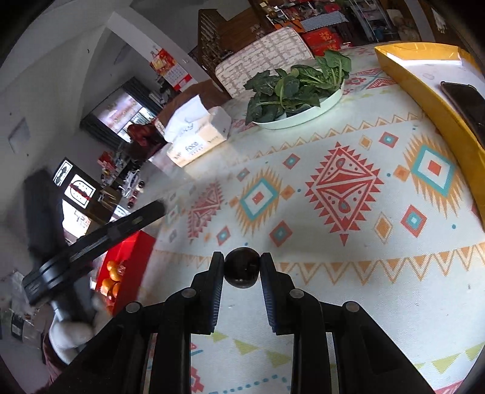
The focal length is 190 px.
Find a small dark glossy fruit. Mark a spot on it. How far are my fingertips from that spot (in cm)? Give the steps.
Where the fingertips would meet: pixel (241, 260), depth ≈ 12.9 cm
Small dark glossy fruit: pixel (242, 267), depth ≈ 11.4 cm
Forward = object depth - fingertip depth = 11.4 - 12.9 = -1.5 cm
Right of the fingertips ≈ 0.0 cm
Down from the fingertips ≈ 0.0 cm
Total distance = √(forward² + right² + down²) = √((-1.5)² + 0.0² + 0.0²) = 1.5 cm
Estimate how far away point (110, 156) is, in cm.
352.3
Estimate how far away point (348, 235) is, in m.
0.12
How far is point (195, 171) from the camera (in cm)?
35.8
